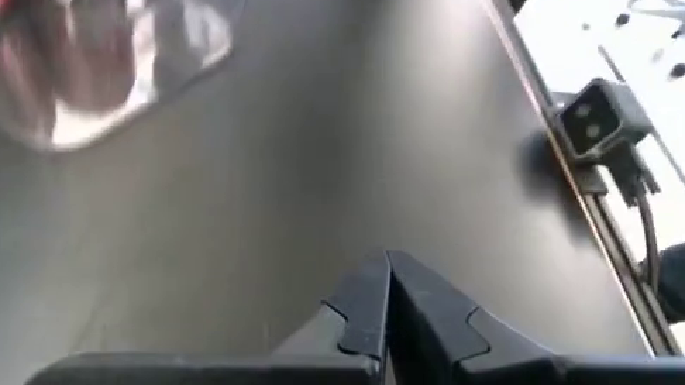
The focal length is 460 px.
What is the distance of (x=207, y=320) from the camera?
0.683ft

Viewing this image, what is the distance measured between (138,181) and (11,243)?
61mm

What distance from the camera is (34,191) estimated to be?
0.22 metres

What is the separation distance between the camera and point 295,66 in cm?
31.4

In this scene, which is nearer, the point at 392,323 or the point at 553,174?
the point at 392,323

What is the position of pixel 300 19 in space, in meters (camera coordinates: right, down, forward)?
(-0.031, -0.131, 0.343)

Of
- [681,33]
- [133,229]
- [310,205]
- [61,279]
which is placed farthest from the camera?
[681,33]

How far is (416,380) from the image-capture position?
0.250ft

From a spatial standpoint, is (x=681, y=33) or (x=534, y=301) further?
(x=681, y=33)

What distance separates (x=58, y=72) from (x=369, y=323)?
266 mm

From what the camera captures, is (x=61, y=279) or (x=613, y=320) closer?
(x=61, y=279)

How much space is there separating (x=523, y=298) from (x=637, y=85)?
207.0cm

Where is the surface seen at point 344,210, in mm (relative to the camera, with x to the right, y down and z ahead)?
(1, 10, 261)

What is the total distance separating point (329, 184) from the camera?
10.58 inches

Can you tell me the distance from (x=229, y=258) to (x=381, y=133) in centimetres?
13.3

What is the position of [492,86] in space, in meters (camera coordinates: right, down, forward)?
(0.120, -0.085, 0.365)

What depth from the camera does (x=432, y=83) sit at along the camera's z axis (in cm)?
34.6

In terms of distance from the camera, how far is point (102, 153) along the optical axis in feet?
0.78

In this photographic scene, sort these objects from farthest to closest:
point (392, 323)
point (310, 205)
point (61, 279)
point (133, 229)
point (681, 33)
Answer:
point (681, 33) > point (310, 205) > point (133, 229) > point (61, 279) > point (392, 323)

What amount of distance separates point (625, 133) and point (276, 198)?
0.23 m

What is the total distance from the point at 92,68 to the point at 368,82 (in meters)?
0.18

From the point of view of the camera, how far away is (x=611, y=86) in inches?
12.03

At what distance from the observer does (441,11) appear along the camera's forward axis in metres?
0.40
